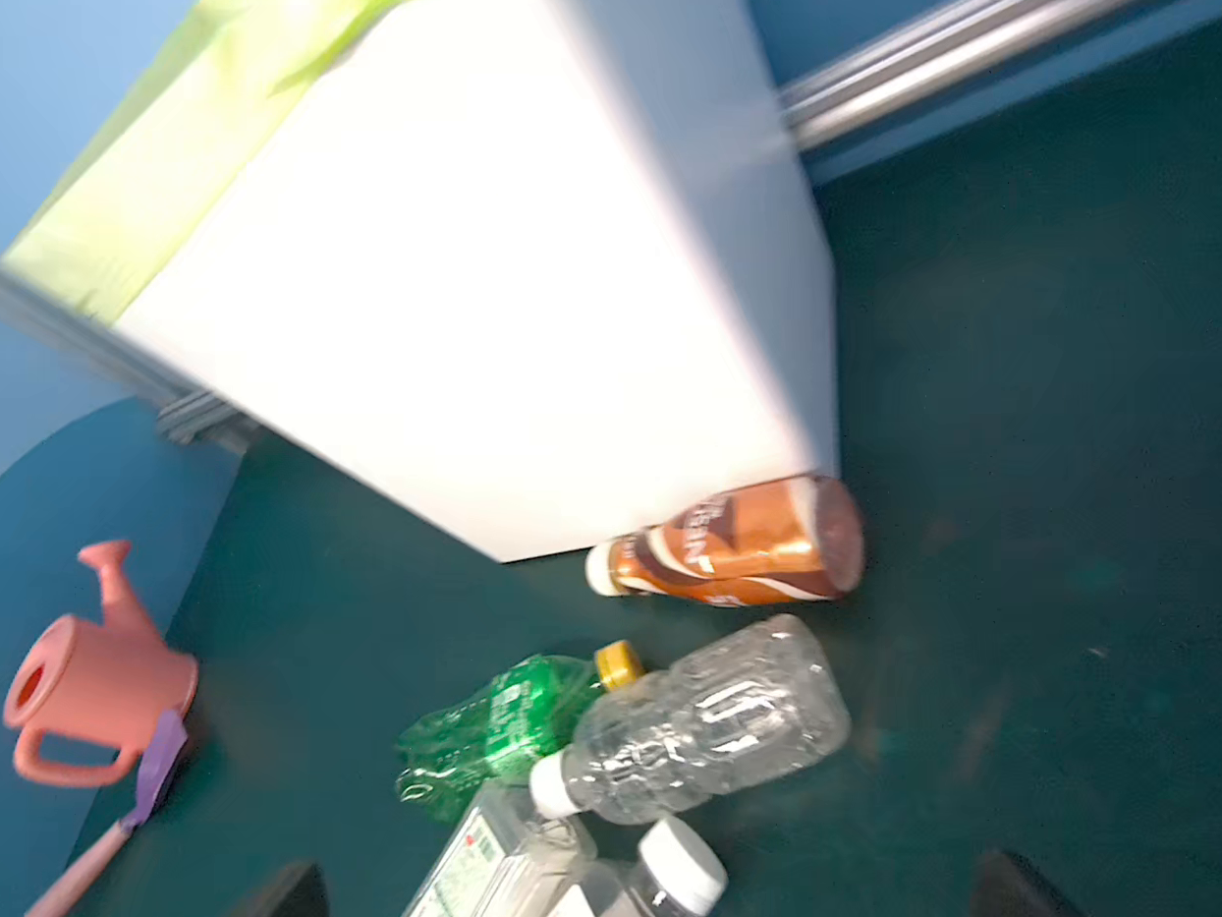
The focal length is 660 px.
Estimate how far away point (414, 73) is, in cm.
18.8
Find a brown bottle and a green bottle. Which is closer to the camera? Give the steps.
Brown bottle: pixel (764, 544), depth ≈ 32.1 cm
Green bottle: pixel (482, 741), depth ≈ 38.0 cm
Depths: 32.1 < 38.0
Closer to the camera: brown bottle
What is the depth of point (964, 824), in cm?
27.8
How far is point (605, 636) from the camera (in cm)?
42.1
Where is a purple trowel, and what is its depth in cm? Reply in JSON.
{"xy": [50, 909], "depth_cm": 58.5}
